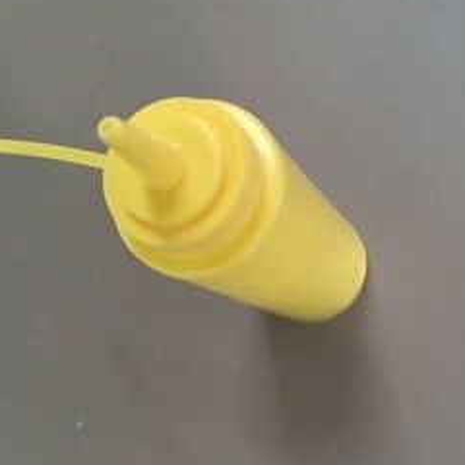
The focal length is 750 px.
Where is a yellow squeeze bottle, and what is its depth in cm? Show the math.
Location: (208, 198)
Edge pixels: (132, 249), (210, 99)
Span in the image = sqrt((210 - 132)**2 + (249 - 99)**2) = 169 px
True span ~ 4.2 cm
Depth = focal length * true span / span in the image = 750 * 4.2 / 169 = 18.6 cm
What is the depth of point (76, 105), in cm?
37.3
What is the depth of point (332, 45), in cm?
33.9
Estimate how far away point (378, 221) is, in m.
0.317
